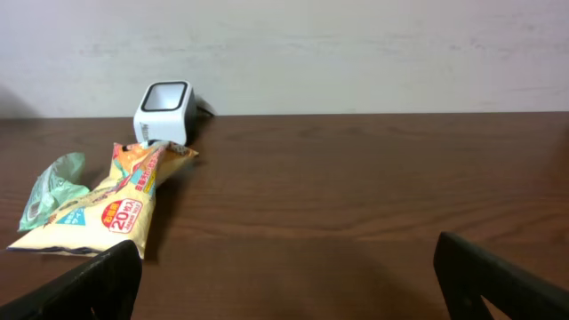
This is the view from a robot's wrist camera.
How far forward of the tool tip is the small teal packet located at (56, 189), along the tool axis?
Looks like 22.4 cm.
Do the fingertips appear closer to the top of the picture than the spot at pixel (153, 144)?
No.
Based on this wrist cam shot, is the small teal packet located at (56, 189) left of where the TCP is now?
Yes
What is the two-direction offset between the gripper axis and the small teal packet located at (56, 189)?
The gripper should go 27.4 cm left and 10.6 cm down.
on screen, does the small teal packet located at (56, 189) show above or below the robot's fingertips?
The small teal packet located at (56, 189) appears above the robot's fingertips in the picture.
